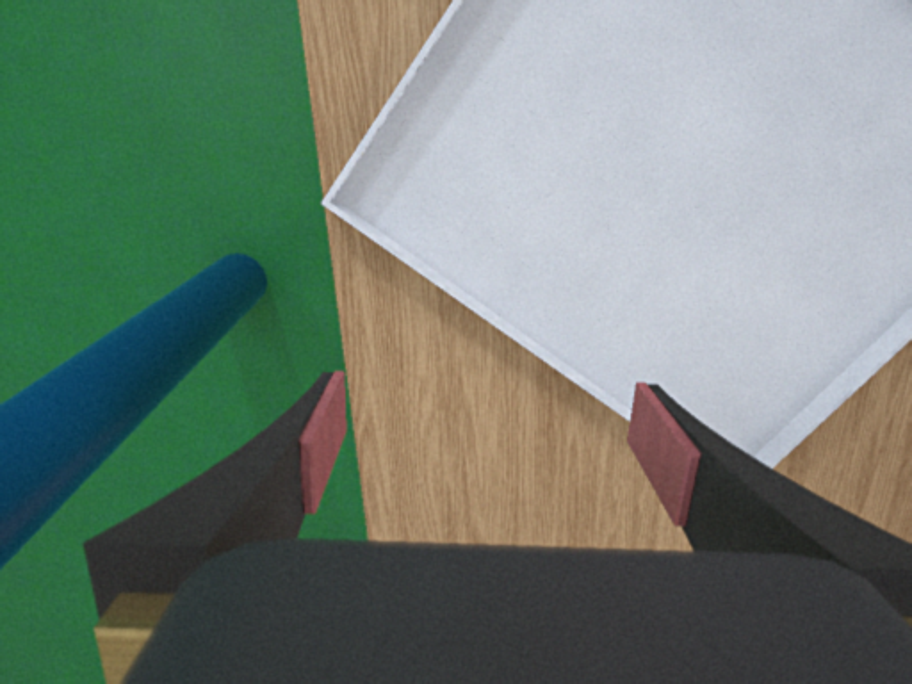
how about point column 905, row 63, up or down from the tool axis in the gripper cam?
up

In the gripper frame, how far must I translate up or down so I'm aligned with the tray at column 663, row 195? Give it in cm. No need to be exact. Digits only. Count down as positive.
-3

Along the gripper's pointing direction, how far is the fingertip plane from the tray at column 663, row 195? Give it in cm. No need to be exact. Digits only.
18

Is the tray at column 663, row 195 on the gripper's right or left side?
right

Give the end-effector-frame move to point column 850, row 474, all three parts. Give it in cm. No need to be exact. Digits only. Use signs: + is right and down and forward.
25, 14, 20

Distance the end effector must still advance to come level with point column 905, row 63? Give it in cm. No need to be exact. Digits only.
18

